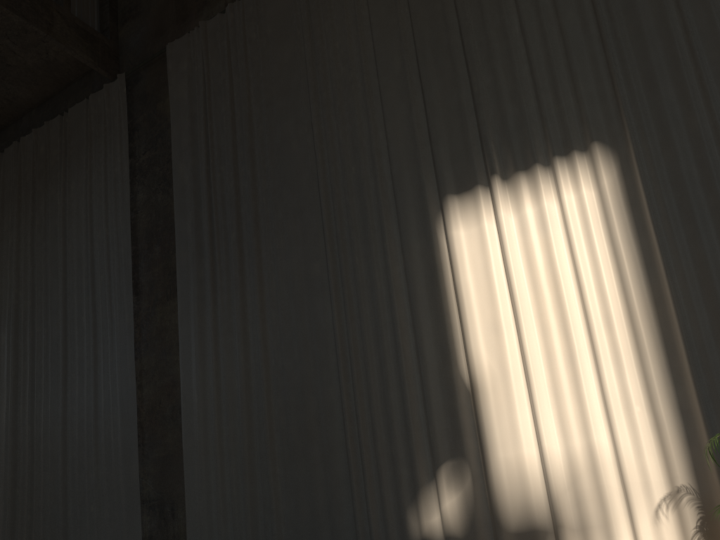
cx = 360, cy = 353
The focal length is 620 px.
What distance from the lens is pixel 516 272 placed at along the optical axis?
6.30 meters

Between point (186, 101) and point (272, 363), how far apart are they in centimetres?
452

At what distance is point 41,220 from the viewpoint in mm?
10874

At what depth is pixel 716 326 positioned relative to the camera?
5.36m

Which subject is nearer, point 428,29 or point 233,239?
point 428,29

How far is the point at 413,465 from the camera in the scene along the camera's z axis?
6557mm

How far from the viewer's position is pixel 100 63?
33.9ft

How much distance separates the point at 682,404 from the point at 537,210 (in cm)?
235

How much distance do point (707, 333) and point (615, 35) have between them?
10.4 ft

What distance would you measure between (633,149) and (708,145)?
629 mm

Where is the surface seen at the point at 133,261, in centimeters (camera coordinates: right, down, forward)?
(-356, -145, 971)

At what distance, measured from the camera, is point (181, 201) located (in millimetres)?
9114

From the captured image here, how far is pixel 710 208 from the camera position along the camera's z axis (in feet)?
18.2

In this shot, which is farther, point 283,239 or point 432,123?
point 283,239

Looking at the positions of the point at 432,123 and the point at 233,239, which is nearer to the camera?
the point at 432,123

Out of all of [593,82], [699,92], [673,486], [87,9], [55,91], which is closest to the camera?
[673,486]

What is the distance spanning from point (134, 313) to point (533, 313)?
6152 mm

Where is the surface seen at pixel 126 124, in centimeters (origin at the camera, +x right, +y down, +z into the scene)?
(-380, -374, 1008)

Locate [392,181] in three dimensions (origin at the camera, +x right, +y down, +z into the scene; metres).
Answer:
(0.39, -2.05, 7.37)

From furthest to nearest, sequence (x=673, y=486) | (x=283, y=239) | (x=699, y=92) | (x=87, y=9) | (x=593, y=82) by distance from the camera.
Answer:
(x=87, y=9) > (x=283, y=239) > (x=593, y=82) > (x=699, y=92) > (x=673, y=486)

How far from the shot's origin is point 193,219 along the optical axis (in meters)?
8.90

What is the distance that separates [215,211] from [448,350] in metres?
4.14

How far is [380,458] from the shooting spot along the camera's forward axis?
6790mm
